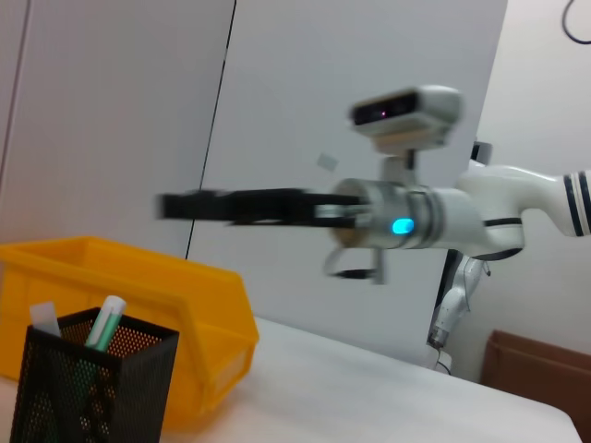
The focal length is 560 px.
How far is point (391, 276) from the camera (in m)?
0.846
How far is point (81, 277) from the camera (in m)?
0.478
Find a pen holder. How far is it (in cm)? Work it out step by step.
Pixel: (85, 394)
Edge pixels: (21, 370), (167, 392)
Size in pixels = √((167 − 21)² + (392 − 370)²) = 148 px
Actual size ≈ 9.5 cm
Depth = focal length × actual size ÷ size in pixels = 560 × 9.5 ÷ 148 = 35.9 cm
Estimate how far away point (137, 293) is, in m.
0.465
